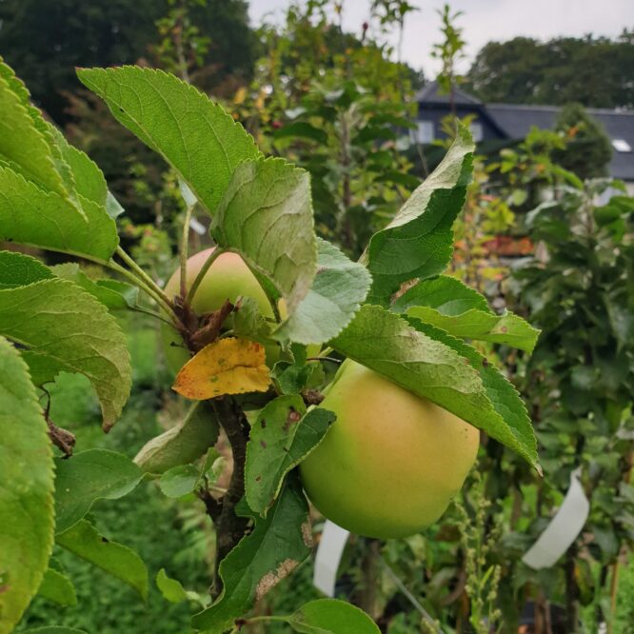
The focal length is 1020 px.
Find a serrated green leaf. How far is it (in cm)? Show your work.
Location: (439, 374)
Opposite edges: (353, 321), (534, 437)
Size in the image = √((534 − 353)² + (437 − 321)²) = 215 px
Physical size ≈ 8.7 cm
Distance = focal length × physical size ÷ size in the image = 1020 × 8.7 ÷ 215 = 41.3 cm
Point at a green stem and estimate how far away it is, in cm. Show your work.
Location: (186, 249)
Opposite edges: (182, 296), (188, 205)
Size in the image = √((188 − 182)² + (296 − 205)²) = 91 px
Physical size ≈ 4.2 cm
Distance = focal length × physical size ÷ size in the image = 1020 × 4.2 ÷ 91 = 47.1 cm
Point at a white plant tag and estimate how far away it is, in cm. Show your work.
Location: (561, 527)
Opposite edges: (535, 569), (579, 471)
Size in the image = √((579 − 535)² + (569 − 471)²) = 107 px
Physical size ≈ 9.4 cm
Distance = focal length × physical size ÷ size in the image = 1020 × 9.4 ÷ 107 = 89.6 cm
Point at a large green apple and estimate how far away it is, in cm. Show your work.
Location: (386, 457)
Opposite edges: (323, 402), (445, 508)
Size in the image = √((445 − 323)² + (508 − 402)²) = 162 px
Physical size ≈ 7.2 cm
Distance = focal length × physical size ÷ size in the image = 1020 × 7.2 ÷ 162 = 45.3 cm
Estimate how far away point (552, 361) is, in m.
1.137
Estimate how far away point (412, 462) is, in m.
0.449
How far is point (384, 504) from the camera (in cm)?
45.5
